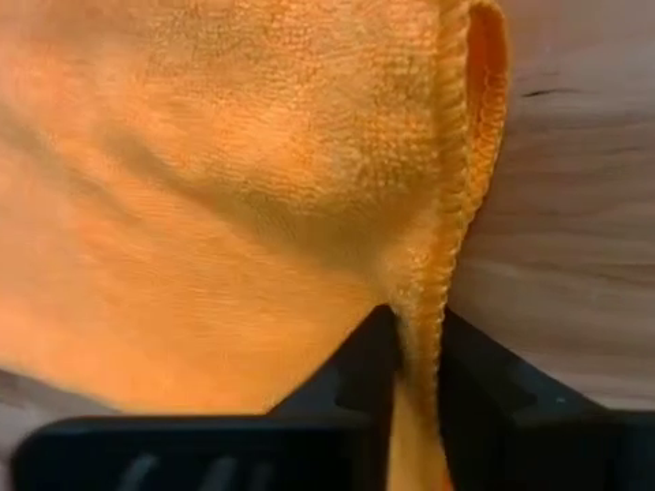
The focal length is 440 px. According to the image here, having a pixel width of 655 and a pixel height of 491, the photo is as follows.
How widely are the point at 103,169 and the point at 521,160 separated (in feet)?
0.458

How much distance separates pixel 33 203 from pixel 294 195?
134 mm

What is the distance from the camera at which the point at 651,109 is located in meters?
0.082

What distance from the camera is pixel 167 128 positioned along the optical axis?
141 millimetres

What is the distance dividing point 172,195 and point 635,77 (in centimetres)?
13.1

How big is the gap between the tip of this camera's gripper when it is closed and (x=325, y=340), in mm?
34

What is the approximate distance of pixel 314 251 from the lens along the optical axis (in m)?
0.127

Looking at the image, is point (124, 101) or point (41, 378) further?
point (41, 378)

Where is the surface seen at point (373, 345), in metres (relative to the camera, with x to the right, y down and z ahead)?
(0.008, 0.018, 0.080)

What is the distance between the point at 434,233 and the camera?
0.340ft

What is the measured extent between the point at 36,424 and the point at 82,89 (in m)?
0.187

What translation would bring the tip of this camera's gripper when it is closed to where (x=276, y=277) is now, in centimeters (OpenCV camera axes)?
(-3.7, -0.9, 3.0)

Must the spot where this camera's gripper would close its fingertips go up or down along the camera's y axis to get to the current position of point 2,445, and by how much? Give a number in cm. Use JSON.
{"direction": "down", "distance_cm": 9.8}

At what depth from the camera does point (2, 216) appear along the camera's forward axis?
206mm

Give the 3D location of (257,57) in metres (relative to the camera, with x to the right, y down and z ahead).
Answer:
(-0.019, -0.050, 0.121)

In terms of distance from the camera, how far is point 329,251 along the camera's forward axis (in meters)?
0.124

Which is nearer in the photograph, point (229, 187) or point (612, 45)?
point (612, 45)

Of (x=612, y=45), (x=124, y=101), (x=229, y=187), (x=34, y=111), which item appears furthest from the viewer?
(x=34, y=111)

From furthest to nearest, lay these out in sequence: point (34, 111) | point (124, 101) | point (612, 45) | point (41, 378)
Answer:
point (41, 378), point (34, 111), point (124, 101), point (612, 45)

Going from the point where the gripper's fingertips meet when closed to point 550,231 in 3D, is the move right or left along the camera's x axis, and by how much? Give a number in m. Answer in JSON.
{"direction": "right", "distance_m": 0.030}

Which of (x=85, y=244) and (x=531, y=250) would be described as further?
(x=85, y=244)

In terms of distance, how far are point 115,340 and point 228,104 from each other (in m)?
0.109

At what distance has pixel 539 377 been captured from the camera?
0.065 meters

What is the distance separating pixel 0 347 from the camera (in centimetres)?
21.3

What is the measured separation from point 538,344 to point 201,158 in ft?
0.345

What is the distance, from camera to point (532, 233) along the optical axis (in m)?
0.100

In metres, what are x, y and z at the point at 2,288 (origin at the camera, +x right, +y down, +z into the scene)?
(-0.147, 0.020, 0.215)
